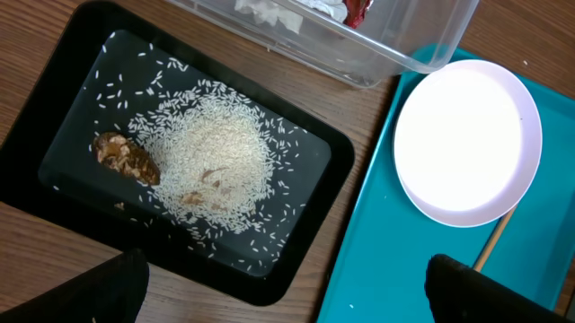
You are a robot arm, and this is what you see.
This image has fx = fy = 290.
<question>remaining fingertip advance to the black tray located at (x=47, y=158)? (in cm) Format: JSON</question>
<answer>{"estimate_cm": 17.2}</answer>
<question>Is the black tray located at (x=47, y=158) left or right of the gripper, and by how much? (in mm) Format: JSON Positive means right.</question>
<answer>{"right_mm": -224}</answer>
